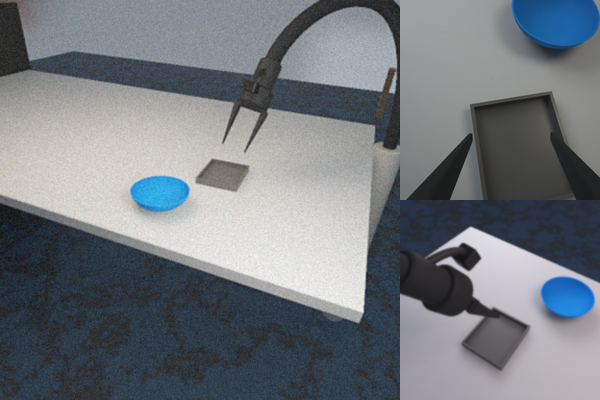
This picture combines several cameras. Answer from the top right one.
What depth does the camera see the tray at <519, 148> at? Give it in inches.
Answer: 8.6 inches
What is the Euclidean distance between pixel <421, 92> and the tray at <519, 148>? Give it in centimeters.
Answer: 15.3 centimeters
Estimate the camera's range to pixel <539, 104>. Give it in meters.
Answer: 0.243 meters
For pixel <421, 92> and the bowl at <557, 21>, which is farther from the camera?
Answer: The bowl at <557, 21>
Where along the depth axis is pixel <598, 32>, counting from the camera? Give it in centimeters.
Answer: 30.0 centimeters
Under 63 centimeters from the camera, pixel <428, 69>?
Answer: Yes
